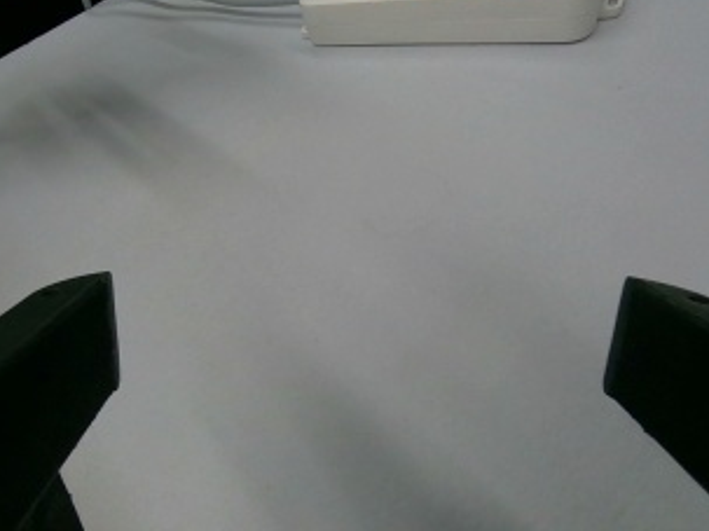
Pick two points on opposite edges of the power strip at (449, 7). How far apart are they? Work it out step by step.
Physical size: about 16.9 cm
Opposite edges: (303, 7), (621, 7)
Apparent size = 621 - 303 = 318 px
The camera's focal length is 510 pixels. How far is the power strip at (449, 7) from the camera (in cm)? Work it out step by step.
Distance from the camera = focal length * physical size / apparent size = 510 * 16.9 / 318 = 27.1 cm
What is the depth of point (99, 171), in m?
0.309
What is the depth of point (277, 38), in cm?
35.1
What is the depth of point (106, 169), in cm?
30.9
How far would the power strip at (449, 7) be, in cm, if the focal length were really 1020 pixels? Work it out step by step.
Distance from the camera = focal length * physical size / apparent size = 1020 * 16.9 / 318 = 54.2 cm
